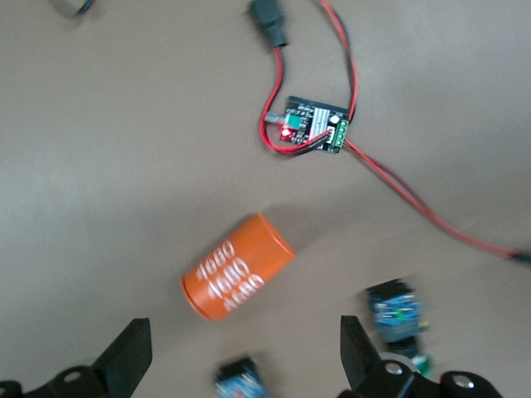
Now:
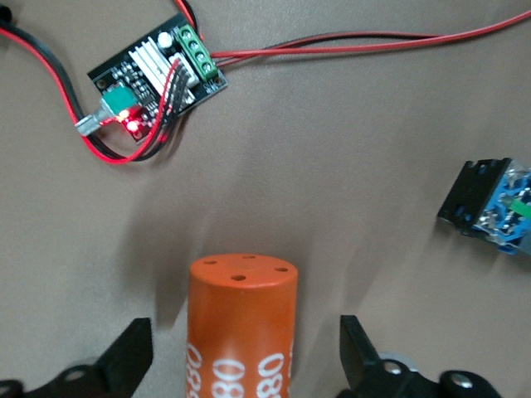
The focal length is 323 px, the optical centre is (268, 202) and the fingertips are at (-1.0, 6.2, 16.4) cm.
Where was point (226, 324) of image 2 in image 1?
[255, 247]
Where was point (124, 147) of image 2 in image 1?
[272, 137]
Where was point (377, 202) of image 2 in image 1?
[346, 259]
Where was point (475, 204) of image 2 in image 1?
[384, 296]
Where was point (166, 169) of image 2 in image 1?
[279, 162]
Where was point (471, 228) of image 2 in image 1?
[373, 306]
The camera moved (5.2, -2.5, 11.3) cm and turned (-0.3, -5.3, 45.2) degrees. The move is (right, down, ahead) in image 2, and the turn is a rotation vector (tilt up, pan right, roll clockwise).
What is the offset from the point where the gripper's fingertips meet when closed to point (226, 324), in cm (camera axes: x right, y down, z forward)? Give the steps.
In image 1: (255, 247)
Lens distortion: small
Corrected for the turn = (255, 247) rotated by (0.3, 5.3, -45.2) degrees = (317, 230)
Shift in y = 230 - 324 = -94 px
Pixels from centre = 230 - 202 = 28 px
Depth = (focal length * move down - pixels from centre * move ahead) / shift = (323 * (-2.5) - 28 * 11.3) / (-94) = (-807.5 - 316.4) / (-94) = -1123.9 / (-94) = 12.0 cm
Right of the camera = (x - centre x) * depth / focal length = (226 - 268) * 12.0 / 323 = -1.6 cm
Down from the camera = (y - centre y) * depth / focal length = (324 - 202) * 12.0 / 323 = 4.5 cm
Offset = (right, down, depth) - fingertips = (-1.6, 4.5, 12.0) - (-1.0, 6.2, 16.4) = (-0.6, -1.7, -4.4) cm
Between the fingers? no
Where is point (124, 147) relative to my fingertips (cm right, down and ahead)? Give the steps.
In image 1: (272, 137)
Lens distortion: small
Corrected for the turn = (272, 137) rotated by (0.3, 5.3, -45.2) degrees = (251, 141)
Shift in x = 251 - 124 = 127 px
Pixels from centre = 251 - 268 = -17 px
Depth = (focal length * move right - pixels from centre * move ahead) / shift = (323 * 5.2 - (-17) * 11.3) / 127 = (1679.6 - (-192.1)) / 127 = 1871.7 / 127 = 14.7 cm
Right of the camera = (x - centre x) * depth / focal length = (124 - 268) * 14.7 / 323 = -6.6 cm
Down from the camera = (y - centre y) * depth / focal length = (147 - 202) * 14.7 / 323 = -2.5 cm
Offset = (right, down, depth) - fingertips = (-6.6, -2.5, 14.7) - (-1.0, 6.2, 16.4) = (-5.6, -8.7, -1.7) cm
Between the fingers? no
